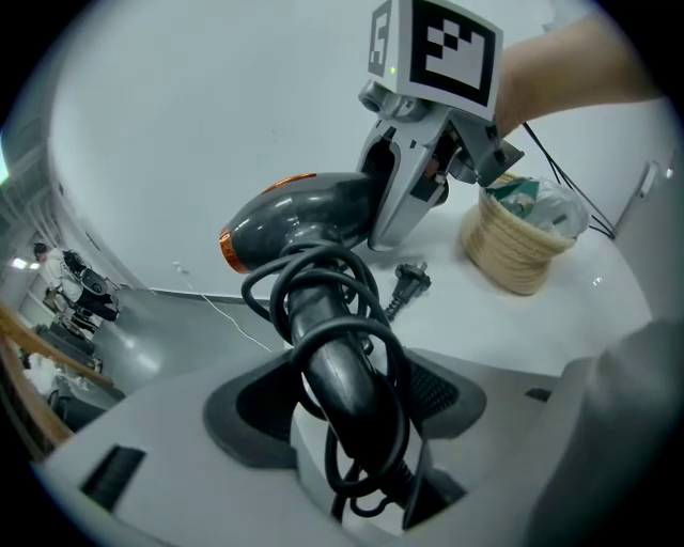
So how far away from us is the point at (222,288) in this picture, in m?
I'd say 0.906 m.
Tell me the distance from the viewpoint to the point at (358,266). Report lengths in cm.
Somewhere near 11.1 cm.
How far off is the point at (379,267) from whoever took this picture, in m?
Looks like 0.189 m.
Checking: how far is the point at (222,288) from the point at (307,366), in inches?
I'd say 44.0 in.
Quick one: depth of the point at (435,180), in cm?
Around 9.6 cm.
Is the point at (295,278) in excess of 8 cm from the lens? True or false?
true
